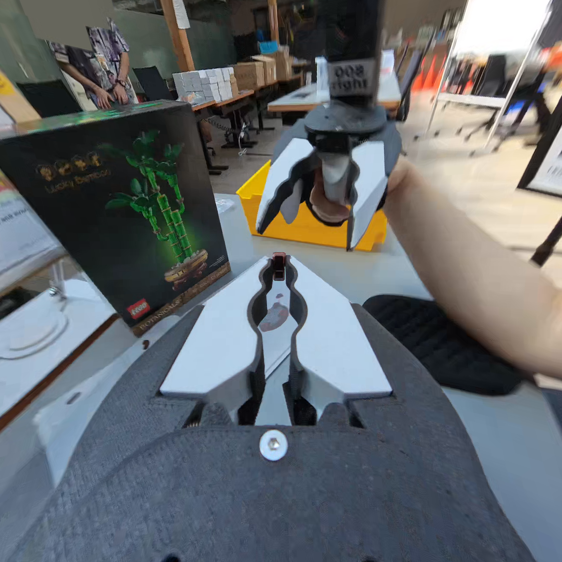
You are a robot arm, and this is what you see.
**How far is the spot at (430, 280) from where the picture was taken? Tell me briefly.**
It's roughly 0.30 meters from the lens.

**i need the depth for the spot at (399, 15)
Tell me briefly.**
The depth is 4.55 meters.

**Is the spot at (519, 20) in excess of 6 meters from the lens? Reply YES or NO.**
NO

